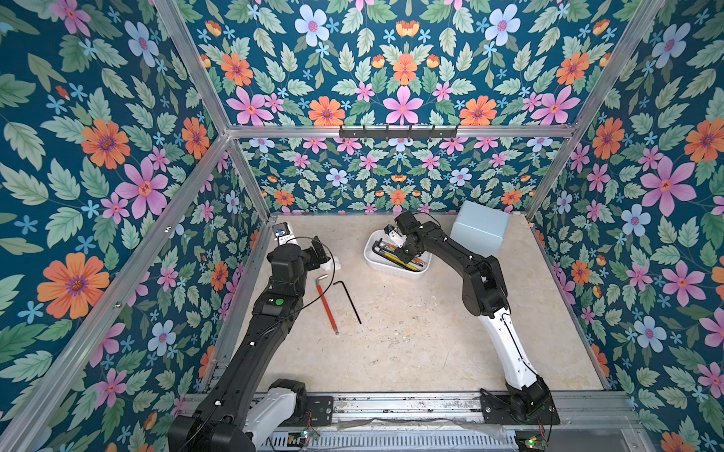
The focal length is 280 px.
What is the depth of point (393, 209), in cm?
125.1
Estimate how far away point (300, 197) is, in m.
1.194
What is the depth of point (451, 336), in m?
0.892
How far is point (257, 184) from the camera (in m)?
1.144
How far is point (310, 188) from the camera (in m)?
1.158
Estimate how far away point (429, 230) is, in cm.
79.7
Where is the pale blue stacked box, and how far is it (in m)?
(483, 229), 0.957 m
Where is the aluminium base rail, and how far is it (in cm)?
(490, 414), 74.5 cm
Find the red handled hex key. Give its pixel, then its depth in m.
(318, 287), 1.000 m
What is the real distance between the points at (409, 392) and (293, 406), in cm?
32.8
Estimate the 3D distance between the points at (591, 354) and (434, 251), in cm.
64.9
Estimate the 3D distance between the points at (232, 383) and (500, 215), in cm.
93.0
